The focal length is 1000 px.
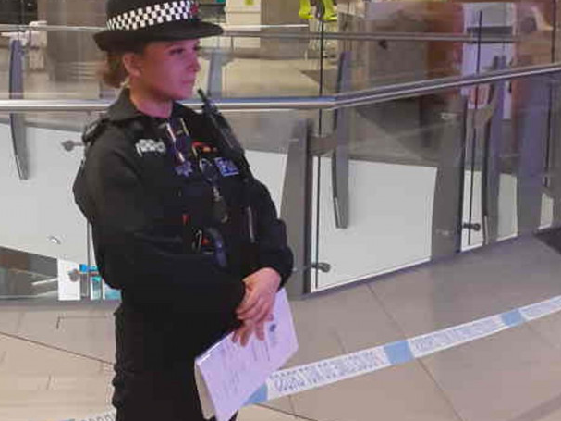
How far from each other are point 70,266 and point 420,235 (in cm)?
187

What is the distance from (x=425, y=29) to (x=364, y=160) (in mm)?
4259

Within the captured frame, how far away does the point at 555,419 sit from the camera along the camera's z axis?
3.21 m

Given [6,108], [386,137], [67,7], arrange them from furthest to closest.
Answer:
[67,7] > [386,137] > [6,108]

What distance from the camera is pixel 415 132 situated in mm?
5331

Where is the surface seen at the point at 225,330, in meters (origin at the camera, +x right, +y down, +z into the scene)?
(-0.10, 0.23, 1.89)

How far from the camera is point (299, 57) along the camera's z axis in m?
8.72

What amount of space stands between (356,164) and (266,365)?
298 cm

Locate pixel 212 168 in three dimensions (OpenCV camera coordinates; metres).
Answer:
(-0.12, -0.08, 1.83)

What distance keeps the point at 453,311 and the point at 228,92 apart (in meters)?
3.84

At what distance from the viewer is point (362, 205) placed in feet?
16.3

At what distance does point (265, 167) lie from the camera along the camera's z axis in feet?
15.8

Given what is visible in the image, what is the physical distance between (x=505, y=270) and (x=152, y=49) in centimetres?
348

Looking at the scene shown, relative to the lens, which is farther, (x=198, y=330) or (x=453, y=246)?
(x=453, y=246)

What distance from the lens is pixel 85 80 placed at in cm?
893

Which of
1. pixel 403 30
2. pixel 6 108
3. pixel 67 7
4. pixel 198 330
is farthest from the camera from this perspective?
pixel 67 7

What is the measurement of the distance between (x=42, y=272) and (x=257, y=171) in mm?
1459

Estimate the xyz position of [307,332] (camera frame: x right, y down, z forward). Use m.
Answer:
(0.11, 0.49, 4.05)

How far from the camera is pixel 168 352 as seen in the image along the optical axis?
1.88 m

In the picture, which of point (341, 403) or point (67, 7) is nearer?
point (341, 403)

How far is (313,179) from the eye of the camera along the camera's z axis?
4591 millimetres

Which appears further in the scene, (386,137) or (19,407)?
(386,137)

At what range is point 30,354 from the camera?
3.75 metres
